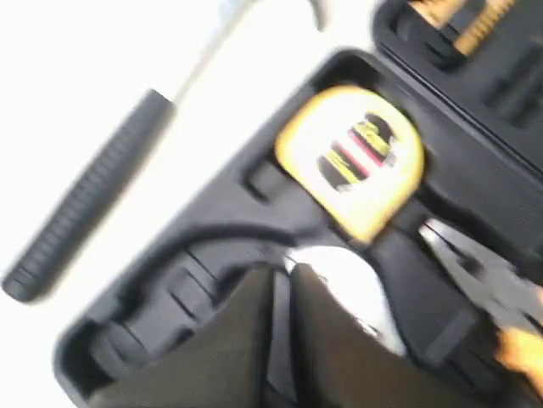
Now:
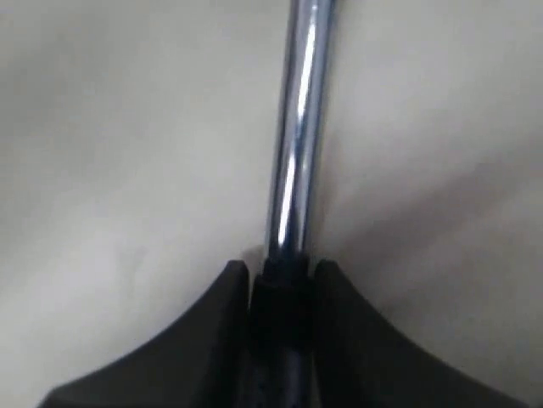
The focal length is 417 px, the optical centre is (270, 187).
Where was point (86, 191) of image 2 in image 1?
out of view
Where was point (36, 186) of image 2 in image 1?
out of view
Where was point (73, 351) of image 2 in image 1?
out of view
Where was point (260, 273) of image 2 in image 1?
on the gripper
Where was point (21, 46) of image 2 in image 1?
out of view
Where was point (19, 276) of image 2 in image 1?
out of view
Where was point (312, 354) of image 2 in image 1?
on the gripper
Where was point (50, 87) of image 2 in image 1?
out of view
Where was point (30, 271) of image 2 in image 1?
out of view
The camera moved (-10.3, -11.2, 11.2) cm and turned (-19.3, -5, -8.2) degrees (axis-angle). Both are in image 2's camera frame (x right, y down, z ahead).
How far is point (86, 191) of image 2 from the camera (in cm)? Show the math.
Same point in image 1: out of view, so can't triangulate
Depth by eye ≈ 14.1 cm
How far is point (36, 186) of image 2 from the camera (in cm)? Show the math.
Same point in image 1: out of view, so can't triangulate
Depth by eye ≈ 14.5 cm
